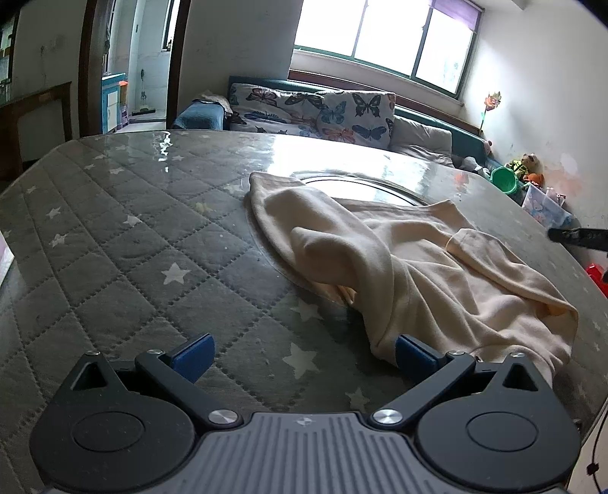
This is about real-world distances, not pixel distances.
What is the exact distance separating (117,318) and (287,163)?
353 mm

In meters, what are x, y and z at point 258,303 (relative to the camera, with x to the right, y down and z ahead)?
(-0.035, 0.026, 0.203)

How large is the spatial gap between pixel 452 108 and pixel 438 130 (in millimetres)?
1114

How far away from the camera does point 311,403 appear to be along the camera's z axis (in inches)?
5.94

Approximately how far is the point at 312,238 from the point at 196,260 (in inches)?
3.84

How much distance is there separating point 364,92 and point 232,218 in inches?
72.84

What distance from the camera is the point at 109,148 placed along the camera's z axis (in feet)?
1.27

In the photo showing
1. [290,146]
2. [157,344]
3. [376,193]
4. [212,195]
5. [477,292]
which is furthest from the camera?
[290,146]

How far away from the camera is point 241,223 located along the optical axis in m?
0.28

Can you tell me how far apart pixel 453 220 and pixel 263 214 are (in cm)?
28.7

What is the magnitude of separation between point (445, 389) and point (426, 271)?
0.20 m

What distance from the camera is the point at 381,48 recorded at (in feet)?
6.99

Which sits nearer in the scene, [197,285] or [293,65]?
[197,285]

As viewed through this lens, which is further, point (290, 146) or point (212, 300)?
point (290, 146)

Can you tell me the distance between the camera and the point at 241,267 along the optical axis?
0.748 ft

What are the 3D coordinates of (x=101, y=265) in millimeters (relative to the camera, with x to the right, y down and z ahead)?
(-174, -3, 194)

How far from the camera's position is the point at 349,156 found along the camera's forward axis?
529mm

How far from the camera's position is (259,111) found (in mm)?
1545

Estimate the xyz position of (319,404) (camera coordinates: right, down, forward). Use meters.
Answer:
(0.007, 0.079, 0.151)

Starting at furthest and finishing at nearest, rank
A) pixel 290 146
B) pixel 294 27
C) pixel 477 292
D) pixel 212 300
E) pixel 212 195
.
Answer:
pixel 294 27 > pixel 290 146 > pixel 212 195 > pixel 477 292 > pixel 212 300

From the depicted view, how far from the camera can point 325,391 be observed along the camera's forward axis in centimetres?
15.9

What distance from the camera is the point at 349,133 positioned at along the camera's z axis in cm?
173.0

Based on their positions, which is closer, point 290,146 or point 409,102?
point 290,146
